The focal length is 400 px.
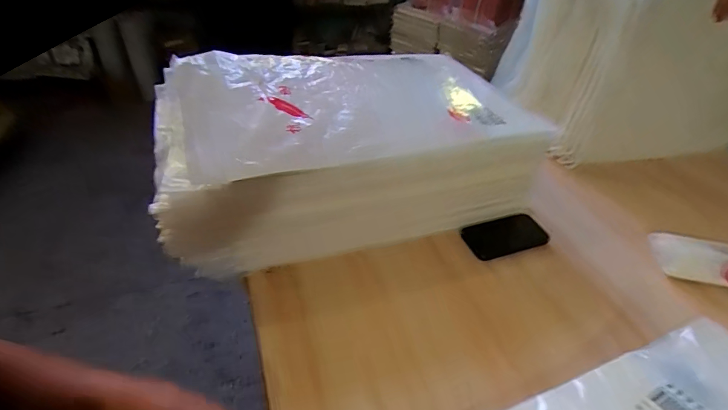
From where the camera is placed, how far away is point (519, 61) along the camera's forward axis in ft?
3.146

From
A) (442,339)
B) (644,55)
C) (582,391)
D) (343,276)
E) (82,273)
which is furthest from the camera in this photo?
(82,273)

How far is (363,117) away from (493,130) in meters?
0.224

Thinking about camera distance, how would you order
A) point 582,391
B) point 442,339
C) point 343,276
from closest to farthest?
point 582,391 < point 442,339 < point 343,276

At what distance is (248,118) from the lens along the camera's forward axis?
53.5 centimetres

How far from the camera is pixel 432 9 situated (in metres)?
1.921

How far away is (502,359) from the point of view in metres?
0.537

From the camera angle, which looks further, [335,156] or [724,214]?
[724,214]

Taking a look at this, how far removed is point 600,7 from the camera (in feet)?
2.403

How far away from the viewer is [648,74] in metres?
0.769

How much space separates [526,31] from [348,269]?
707 millimetres

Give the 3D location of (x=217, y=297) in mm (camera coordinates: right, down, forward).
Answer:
(-539, 340, 1472)

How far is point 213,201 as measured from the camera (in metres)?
0.503

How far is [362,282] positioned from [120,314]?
129.7cm

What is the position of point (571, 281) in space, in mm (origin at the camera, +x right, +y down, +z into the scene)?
(334, 123, 641)

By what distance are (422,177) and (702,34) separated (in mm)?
633

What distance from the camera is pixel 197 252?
0.549 metres

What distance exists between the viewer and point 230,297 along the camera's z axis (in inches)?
57.33

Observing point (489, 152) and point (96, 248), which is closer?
point (489, 152)

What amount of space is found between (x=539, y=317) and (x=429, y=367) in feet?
0.648

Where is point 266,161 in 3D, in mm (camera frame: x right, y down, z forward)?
(-126, -56, 519)

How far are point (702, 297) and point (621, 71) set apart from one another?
419 mm

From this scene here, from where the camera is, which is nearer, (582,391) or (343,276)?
(582,391)
